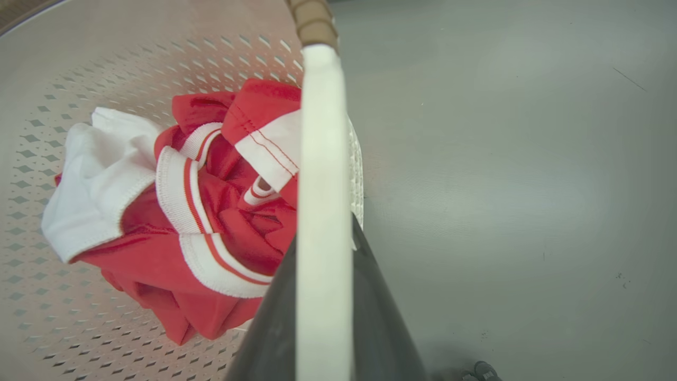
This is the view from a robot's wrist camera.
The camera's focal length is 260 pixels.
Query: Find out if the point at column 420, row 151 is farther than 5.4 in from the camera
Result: Yes
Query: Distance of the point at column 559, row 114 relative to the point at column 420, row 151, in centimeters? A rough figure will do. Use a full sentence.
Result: Measured point to point, the point at column 420, row 151 and the point at column 559, row 114 are 19 cm apart.
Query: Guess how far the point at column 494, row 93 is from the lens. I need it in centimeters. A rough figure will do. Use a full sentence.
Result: In camera coordinates, the point at column 494, row 93 has a depth of 34 cm.
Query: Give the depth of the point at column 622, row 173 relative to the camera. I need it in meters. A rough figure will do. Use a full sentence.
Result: The point at column 622, row 173 lies at roughly 0.29 m from the camera.
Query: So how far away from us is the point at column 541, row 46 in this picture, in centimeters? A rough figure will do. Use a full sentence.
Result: From the lens, the point at column 541, row 46 is about 33 cm away.
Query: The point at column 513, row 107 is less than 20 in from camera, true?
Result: Yes
